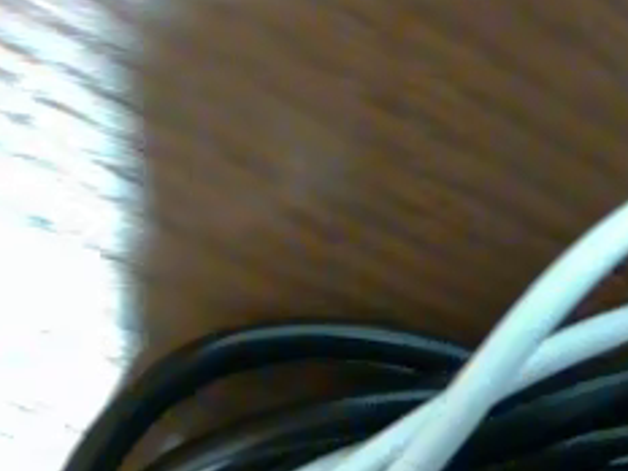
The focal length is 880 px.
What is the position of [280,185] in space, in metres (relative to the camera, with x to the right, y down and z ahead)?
(-0.003, -0.005, 0.086)

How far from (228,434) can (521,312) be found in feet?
0.106

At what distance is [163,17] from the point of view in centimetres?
8.2

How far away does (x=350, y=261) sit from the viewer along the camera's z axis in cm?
8.8

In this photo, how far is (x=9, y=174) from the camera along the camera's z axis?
8.8cm

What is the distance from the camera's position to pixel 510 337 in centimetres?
7.9

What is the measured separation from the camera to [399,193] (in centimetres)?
8.5

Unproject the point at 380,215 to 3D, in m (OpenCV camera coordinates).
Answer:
(0.007, -0.002, 0.086)

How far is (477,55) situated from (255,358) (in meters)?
0.037

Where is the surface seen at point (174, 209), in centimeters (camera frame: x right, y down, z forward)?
(-1.3, -0.3, 8.8)

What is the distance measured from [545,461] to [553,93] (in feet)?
0.118

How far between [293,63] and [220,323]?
27 mm

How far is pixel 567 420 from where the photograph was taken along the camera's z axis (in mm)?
83

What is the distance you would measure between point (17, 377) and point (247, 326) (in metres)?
0.024

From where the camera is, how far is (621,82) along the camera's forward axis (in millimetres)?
80

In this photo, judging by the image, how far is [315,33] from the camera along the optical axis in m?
0.081

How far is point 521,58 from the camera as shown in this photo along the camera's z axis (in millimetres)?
80
